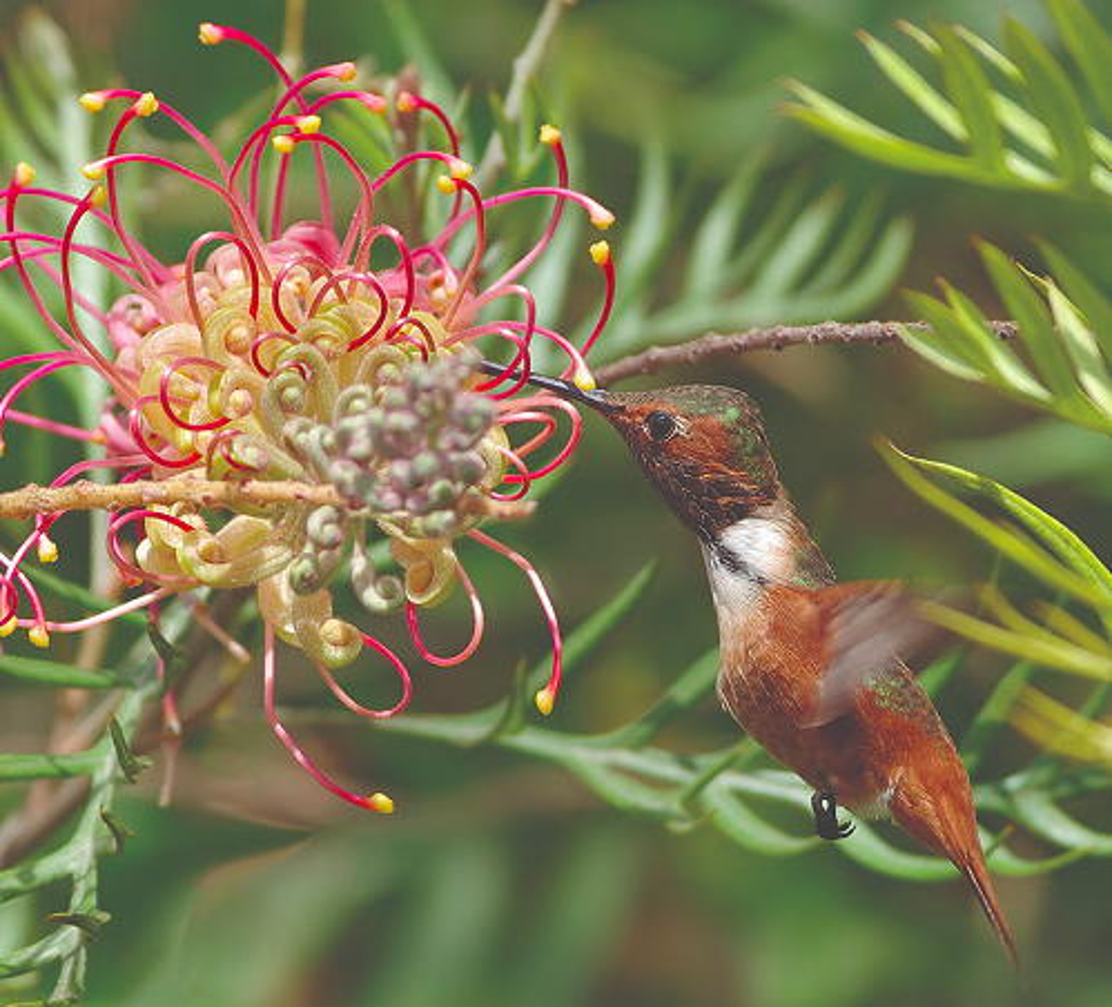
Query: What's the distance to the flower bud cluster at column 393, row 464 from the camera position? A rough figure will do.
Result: Approximately 0.24 m.
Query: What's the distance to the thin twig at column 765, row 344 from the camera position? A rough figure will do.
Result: Approximately 0.27 m.
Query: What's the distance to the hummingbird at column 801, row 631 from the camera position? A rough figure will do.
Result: Approximately 0.30 m.
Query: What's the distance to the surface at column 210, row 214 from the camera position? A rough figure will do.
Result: Approximately 0.44 m.
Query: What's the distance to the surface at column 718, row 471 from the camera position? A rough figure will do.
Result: Approximately 0.30 m.
